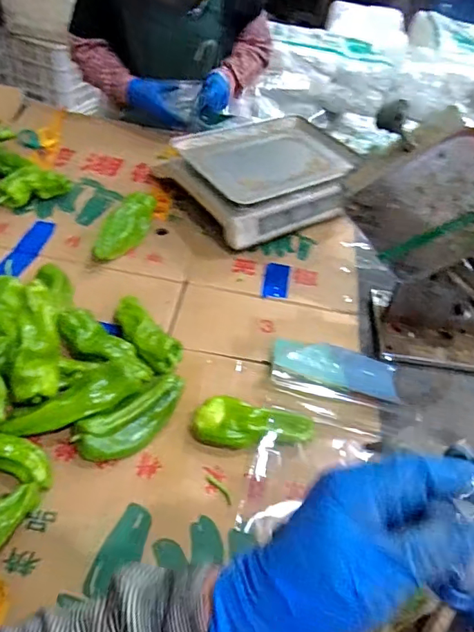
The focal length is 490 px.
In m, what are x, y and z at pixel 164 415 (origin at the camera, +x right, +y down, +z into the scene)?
(-0.091, 0.124, 0.614)

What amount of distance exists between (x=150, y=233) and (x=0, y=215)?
0.902 feet

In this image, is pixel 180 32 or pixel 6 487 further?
pixel 180 32

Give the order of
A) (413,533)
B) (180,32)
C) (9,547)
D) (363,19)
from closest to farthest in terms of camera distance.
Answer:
(413,533) < (9,547) < (180,32) < (363,19)

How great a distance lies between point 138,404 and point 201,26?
875 mm

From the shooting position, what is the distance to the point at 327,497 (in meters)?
0.23

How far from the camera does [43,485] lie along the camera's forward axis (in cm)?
54.1

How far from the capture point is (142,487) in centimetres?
56.7

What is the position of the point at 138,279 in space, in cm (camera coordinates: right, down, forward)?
(-16.4, -6.2, 81.9)

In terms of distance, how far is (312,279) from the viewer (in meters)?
0.85

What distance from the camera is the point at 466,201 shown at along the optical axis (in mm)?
585

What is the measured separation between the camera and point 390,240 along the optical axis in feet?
2.11

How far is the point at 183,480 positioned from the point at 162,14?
37.60 inches

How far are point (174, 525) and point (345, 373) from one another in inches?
12.62

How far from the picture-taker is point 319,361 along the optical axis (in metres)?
0.72

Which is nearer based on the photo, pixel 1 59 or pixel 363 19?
pixel 363 19

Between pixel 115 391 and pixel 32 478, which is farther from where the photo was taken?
pixel 115 391

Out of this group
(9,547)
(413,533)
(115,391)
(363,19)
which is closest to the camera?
(413,533)

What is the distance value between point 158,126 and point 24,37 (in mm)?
1443

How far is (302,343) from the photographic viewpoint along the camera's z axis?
74.9 centimetres

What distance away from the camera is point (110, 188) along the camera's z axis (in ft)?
3.27

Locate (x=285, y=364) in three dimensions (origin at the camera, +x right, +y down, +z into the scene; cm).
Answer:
(7.0, 7.0, 70.6)

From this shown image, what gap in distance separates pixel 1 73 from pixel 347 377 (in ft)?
7.84
